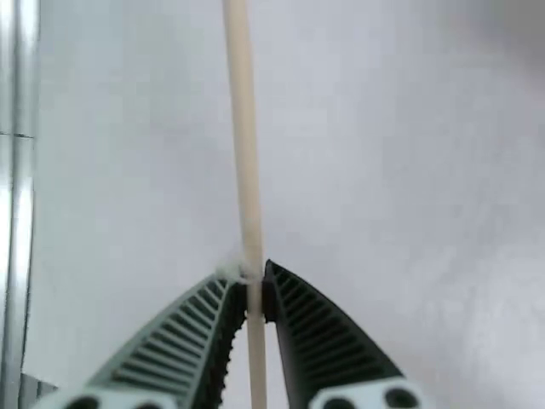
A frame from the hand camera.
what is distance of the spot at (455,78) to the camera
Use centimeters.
23.8
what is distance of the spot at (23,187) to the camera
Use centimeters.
34.8
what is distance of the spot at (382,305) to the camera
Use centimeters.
27.1
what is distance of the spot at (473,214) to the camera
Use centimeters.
24.4
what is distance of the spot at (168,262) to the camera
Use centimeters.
32.5
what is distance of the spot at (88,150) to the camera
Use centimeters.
34.5
